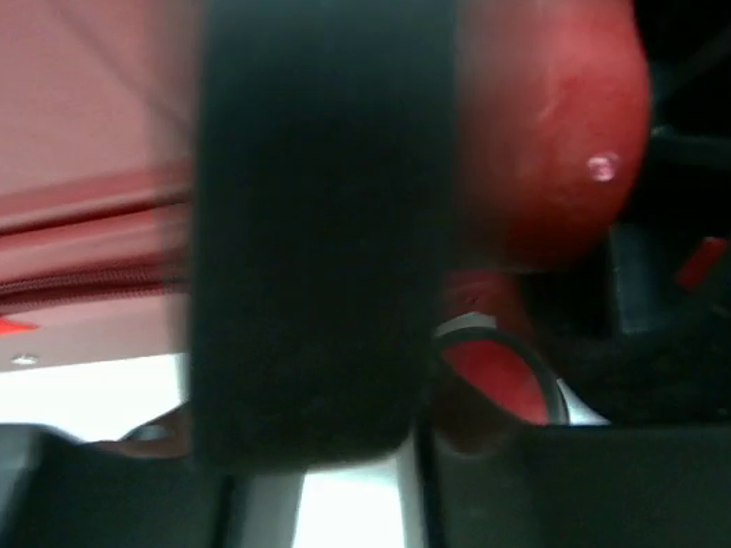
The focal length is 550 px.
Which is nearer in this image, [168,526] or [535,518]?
[535,518]

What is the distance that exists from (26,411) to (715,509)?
0.999 feet

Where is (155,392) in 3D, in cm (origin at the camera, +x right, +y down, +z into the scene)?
(-9.7, 5.5, 25.5)

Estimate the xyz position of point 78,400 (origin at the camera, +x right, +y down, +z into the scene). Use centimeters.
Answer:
(-13.7, 6.0, 26.3)

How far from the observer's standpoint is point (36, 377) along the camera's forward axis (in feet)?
0.885

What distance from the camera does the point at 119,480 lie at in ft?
0.146

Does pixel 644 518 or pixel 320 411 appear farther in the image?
pixel 320 411

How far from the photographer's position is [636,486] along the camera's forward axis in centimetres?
3.1

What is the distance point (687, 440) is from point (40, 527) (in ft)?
0.134

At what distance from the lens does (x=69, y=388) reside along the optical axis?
0.874 ft

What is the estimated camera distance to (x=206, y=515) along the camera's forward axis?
5.7 cm

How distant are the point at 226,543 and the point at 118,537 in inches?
0.86

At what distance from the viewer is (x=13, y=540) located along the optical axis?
0.033 meters

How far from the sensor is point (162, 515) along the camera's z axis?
5.2 cm

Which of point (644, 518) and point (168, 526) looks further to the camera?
point (168, 526)

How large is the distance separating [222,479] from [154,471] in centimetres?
1.8

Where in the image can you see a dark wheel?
[680,367]

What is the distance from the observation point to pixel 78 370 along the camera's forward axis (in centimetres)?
26.5
